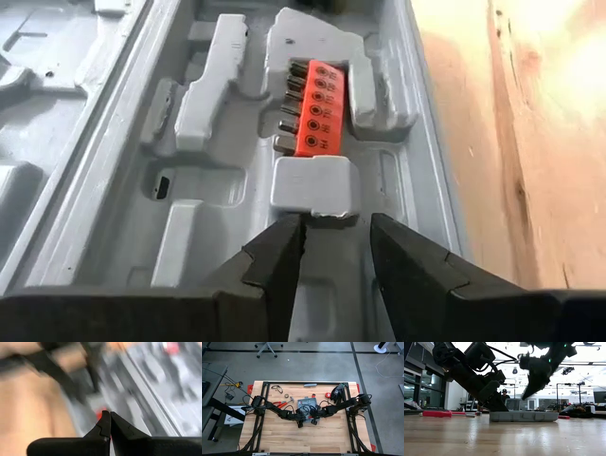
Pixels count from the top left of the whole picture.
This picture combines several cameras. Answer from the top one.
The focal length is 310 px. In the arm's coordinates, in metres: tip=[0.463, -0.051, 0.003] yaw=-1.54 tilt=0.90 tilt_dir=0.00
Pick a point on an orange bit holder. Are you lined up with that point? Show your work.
Orange bit holder: at (317, 94)
Spot straight below the gripper: (333, 228)
Error right in the image ≈ -0.006 m
Error up in the image ≈ 0.056 m
Image right, in the arm's axes = (cos(yaw), sin(yaw)) = (cos(-1.54), sin(-1.54)) = (0.031, -1.000)
Image up, in the arm's axes = (-sin(yaw), cos(yaw)) = (1.000, 0.031)
Move = error right × image right + error up × image up = -0.006 × (0.031, -1.000) + 0.056 × (1.000, 0.031) = (0.056, 0.008) m
New position = tip + move = (0.463, -0.051) + (0.056, 0.008) = (0.519, -0.043) m
Length of the move = √(0.056² + 0.008²) = 0.057 m
Lined up (within 0.02 m)? 0.057 ≥ 0.02, so no
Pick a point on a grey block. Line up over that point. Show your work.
Grey block: at (312, 185)
Spot straight below the gripper: (333, 228)
Error right in the image ≈ -0.008 m
Error up in the image ≈ 0.015 m
Image right, in the arm's axes = (cos(yaw), sin(yaw)) = (cos(-1.54), sin(-1.54)) = (0.031, -1.000)
Image up, in the arm's axes = (-sin(yaw), cos(yaw)) = (1.000, 0.031)
Move = error right × image right + error up × image up = -0.008 × (0.031, -1.000) + 0.015 × (1.000, 0.031) = (0.015, 0.008) m
New position = tip + move = (0.463, -0.051) + (0.015, 0.008) = (0.478, -0.043) m
Length of the move = √(0.015² + 0.008²) = 0.017 m
Already lined up (within 0.02 m)? 0.017 < 0.02, so yes
